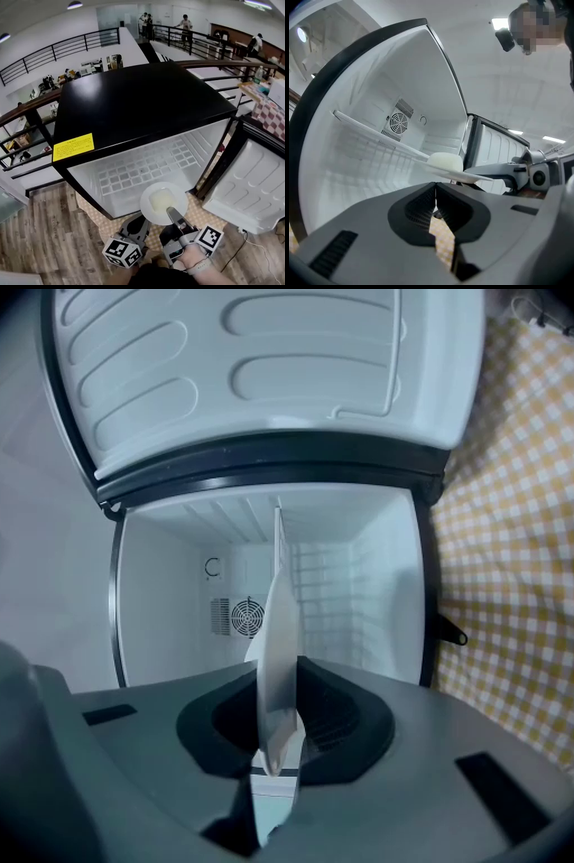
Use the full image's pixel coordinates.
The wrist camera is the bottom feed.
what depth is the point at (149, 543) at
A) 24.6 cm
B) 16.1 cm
A
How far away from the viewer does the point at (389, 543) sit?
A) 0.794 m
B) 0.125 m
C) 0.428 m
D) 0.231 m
D
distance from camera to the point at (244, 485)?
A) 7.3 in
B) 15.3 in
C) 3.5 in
A
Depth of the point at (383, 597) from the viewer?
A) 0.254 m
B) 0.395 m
A
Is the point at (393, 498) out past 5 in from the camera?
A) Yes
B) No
A
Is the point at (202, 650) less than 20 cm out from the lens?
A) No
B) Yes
A
